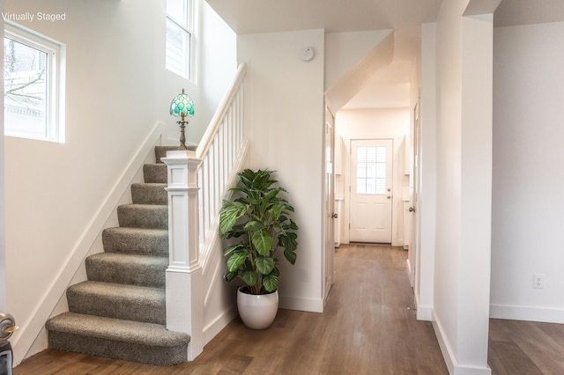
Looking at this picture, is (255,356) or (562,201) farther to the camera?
(562,201)

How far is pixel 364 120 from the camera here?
716cm

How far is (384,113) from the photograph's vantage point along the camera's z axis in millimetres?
7078

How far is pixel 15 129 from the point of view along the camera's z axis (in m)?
2.46

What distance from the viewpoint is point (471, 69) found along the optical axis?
2078mm

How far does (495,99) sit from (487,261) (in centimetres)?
179

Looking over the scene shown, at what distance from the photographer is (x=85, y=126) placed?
2.98 metres

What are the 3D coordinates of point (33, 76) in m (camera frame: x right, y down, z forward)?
(-1.78, -0.80, 2.60)

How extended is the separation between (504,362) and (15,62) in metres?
3.86

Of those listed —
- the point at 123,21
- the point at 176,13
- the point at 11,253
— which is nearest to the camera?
the point at 11,253

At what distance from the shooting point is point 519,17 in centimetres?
299

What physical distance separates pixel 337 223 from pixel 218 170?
440 centimetres

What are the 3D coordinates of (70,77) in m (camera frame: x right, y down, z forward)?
(-1.64, -0.85, 2.81)

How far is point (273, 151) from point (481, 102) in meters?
1.90

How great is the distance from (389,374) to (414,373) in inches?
6.4

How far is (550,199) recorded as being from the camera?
10.3ft

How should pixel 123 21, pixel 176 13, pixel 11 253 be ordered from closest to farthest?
1. pixel 11 253
2. pixel 123 21
3. pixel 176 13

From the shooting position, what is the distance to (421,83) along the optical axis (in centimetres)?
327

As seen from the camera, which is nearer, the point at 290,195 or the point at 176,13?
the point at 290,195

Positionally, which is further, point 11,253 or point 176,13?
point 176,13

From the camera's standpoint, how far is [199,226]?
276 centimetres

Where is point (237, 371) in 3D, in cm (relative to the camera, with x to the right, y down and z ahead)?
(-28, 115, 227)

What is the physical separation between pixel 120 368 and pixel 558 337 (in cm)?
320
